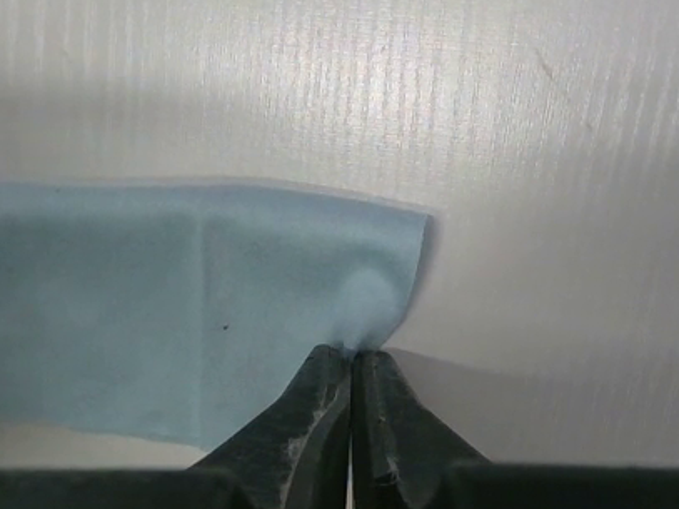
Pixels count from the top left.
i need the depth for point [221, 356]
Use a full sentence. Answer: Point [221, 356] lies at roughly 16.3 cm from the camera.
Compared to point [678, 52], how much farther from the lens is point [299, 174]? Use a full sentence. Answer: The camera's distance to point [299, 174] is greater than its distance to point [678, 52] by 2.5 cm.
Depth reading at point [369, 423]? Use a full sentence. Answer: From where the picture was taken, point [369, 423] is about 9.8 cm away.
Give the depth of point [324, 394] relative to the camera. Use a full sentence. Answer: The range from the camera to point [324, 394] is 11.0 cm.
Point [254, 209] — depth? Use a full sentence. Answer: In camera coordinates, point [254, 209] has a depth of 15.3 cm.
Camera-to-point [69, 371] range? Use a full sentence. Answer: Looking through the camera, point [69, 371] is about 17.6 cm away.
